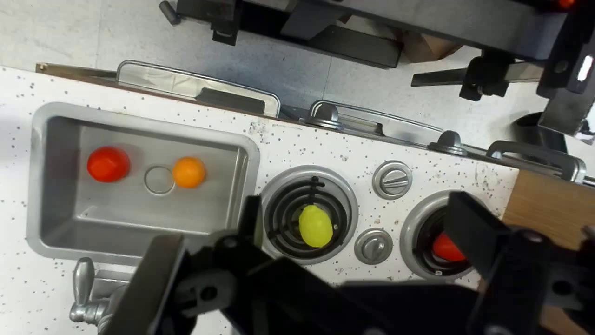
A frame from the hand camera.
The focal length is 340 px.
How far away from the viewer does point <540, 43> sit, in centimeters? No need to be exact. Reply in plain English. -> Point <540, 43> has a depth from the camera of 29 cm.
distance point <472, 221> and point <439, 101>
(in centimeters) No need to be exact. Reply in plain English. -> Measured in 3D, the distance from point <472, 221> to point <439, 101> is 107 cm.
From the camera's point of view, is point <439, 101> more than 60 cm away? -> yes
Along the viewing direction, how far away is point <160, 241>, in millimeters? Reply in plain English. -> The distance between the lens and point <160, 241> is 106 mm.
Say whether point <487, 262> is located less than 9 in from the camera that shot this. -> yes
